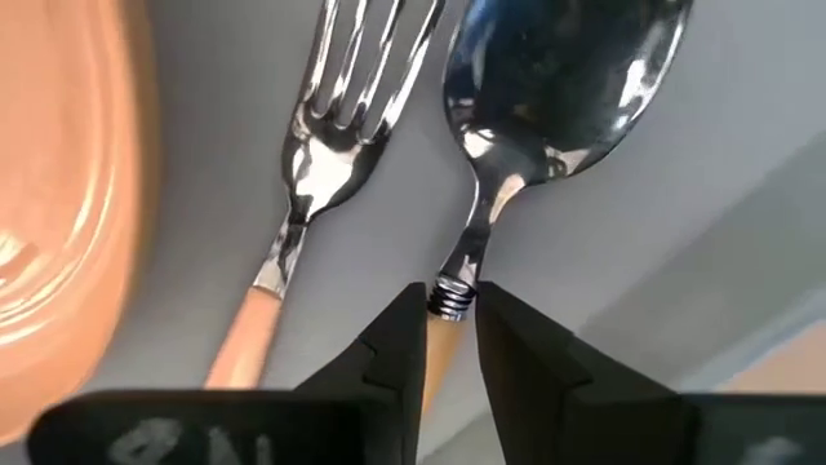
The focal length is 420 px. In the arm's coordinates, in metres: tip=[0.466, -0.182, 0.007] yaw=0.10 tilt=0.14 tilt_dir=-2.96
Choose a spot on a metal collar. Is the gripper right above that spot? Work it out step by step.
Metal collar: pixel (451, 297)
Where the gripper would land: (452, 304)
Error right in the image ~ -0.001 m
Error up in the image ~ 0.004 m
Image right, in the arm's axes = (cos(yaw), sin(yaw)) = (cos(0.10), sin(0.10)) = (0.995, 0.100)
Image up, in the arm's axes = (-sin(yaw), cos(yaw)) = (-0.100, 0.995)
Move = error right * image right + error up * image up = -0.001 * (0.995, 0.100) + 0.004 * (-0.100, 0.995) = (-0.001, 0.004) m
New position = tip + move = (0.466, -0.182) + (-0.001, 0.004) = (0.465, -0.178) m
Distance to move = sqrt((-0.001)**2 + 0.004**2) = 0.004 m
Lined up (within 0.02 m)? 0.004 < 0.02, so yes
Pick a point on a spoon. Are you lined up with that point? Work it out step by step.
Spoon: pixel (567, 78)
Where the gripper would land: (452, 304)
Error right in the image ~ 0.022 m
Error up in the image ~ 0.055 m
Image right, in the arm's axes = (cos(yaw), sin(yaw)) = (cos(0.10), sin(0.10)) = (0.995, 0.100)
Image up, in the arm's axes = (-sin(yaw), cos(yaw)) = (-0.100, 0.995)
Move = error right * image right + error up * image up = 0.022 * (0.995, 0.100) + 0.055 * (-0.100, 0.995) = (0.016, 0.057) m
New position = tip + move = (0.466, -0.182) + (0.016, 0.057) = (0.482, -0.125) m
Distance to move = sqrt(0.016**2 + 0.057**2) = 0.059 m
Lined up (within 0.02 m)? 0.059 >= 0.02, so no
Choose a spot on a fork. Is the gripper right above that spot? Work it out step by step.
Fork: pixel (323, 142)
Where the gripper would land: (452, 304)
Error right in the image ~ -0.030 m
Error up in the image ~ 0.041 m
Image right, in the arm's axes = (cos(yaw), sin(yaw)) = (cos(0.10), sin(0.10)) = (0.995, 0.100)
Image up, in the arm's axes = (-sin(yaw), cos(yaw)) = (-0.100, 0.995)
Move = error right * image right + error up * image up = -0.030 * (0.995, 0.100) + 0.041 * (-0.100, 0.995) = (-0.034, 0.038) m
New position = tip + move = (0.466, -0.182) + (-0.034, 0.038) = (0.432, -0.144) m
Distance to move = sqrt((-0.034)**2 + 0.038**2) = 0.051 m
Lined up (within 0.02 m)? 0.051 >= 0.02, so no
